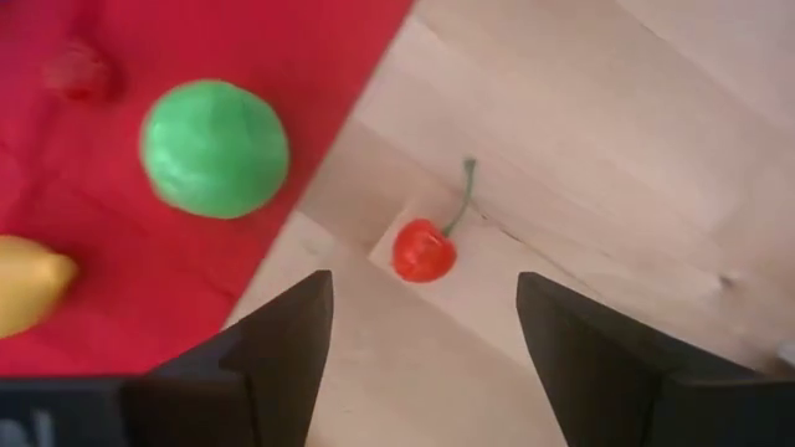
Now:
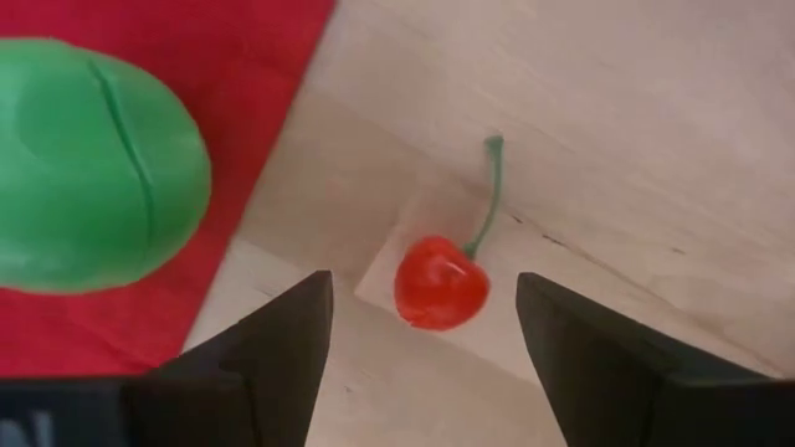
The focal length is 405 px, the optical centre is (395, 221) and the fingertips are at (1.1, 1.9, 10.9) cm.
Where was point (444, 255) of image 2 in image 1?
[428, 231]
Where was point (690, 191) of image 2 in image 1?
[614, 211]
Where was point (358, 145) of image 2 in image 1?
[379, 156]
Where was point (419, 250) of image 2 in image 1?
[411, 226]
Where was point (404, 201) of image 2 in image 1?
[405, 196]
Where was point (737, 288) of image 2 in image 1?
[654, 289]
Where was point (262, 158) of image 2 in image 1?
[319, 159]
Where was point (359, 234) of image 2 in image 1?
[374, 215]
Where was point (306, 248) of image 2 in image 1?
[338, 221]
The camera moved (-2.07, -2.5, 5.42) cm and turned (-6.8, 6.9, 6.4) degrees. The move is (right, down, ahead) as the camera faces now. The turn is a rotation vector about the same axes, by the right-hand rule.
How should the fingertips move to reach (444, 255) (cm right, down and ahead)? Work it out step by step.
Same point in image 1: (428, 231)
Lens distortion: small
Without the rotation = (428, 231) rotated by (6.8, -6.9, -6.4) degrees = (377, 182)
Disparity in y = 182 - 255 = -73 px
Pixels from centre = 182 - 221 = -39 px
Depth = (focal length * move down - pixels from centre * move ahead) / disparity = (405 * (-2.5) - (-39) * 5.42) / (-73) = (-1012.5 - (-211.38)) / (-73) = -801.12 / (-73) = 11.0 cm
Right of the camera = (x - centre x) * depth / focal length = (444 - 395) * 11.0 / 405 = 1.3 cm
Down from the camera = (y - centre y) * depth / focal length = (255 - 221) * 11.0 / 405 = 0.9 cm
From the fingertips = (right, down, depth) - fingertips = (1.3, 0.9, 11.0) - (1.1, 1.9, 10.9) = (0.2, -1.0, 0.1) cm
Between the fingers? yes
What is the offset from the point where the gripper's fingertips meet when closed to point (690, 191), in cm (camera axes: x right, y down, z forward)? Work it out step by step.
Same point in image 1: (614, 211)
Lens distortion: small
Without the rotation = (614, 211) rotated by (6.8, -6.9, -6.4) degrees = (552, 144)
Disparity in x = 552 - 690 = -138 px
Pixels from centre = 552 - 395 = 157 px
Depth = (focal length * move right - pixels from centre * move ahead) / disparity = (405 * (-2.07) - 157 * 5.42) / (-138) = (-838.35 - 850.94) / (-138) = -1689.29 / (-138) = 12.2 cm
Right of the camera = (x - centre x) * depth / focal length = (690 - 395) * 12.2 / 405 = 8.9 cm
Down from the camera = (y - centre y) * depth / focal length = (191 - 221) * 12.2 / 405 = -0.9 cm
From the fingertips = (right, down, depth) - fingertips = (8.9, -0.9, 12.2) - (1.1, 1.9, 10.9) = (7.8, -2.8, 1.3) cm
Between the fingers? no
